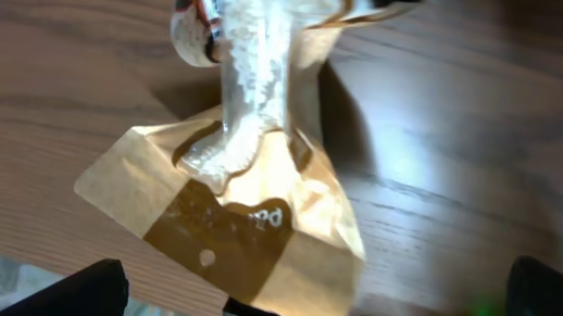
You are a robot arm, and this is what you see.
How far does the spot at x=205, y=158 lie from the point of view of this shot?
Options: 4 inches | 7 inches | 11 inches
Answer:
7 inches
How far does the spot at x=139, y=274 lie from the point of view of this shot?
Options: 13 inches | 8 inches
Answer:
13 inches
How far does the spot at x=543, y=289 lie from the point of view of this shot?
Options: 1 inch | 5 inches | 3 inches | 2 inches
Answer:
3 inches
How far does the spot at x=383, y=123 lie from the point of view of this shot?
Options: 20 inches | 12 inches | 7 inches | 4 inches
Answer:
7 inches
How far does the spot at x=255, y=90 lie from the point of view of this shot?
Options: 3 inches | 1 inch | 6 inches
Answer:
6 inches
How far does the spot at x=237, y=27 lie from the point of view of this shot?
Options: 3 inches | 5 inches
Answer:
5 inches
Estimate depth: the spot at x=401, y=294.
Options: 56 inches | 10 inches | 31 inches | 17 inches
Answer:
10 inches
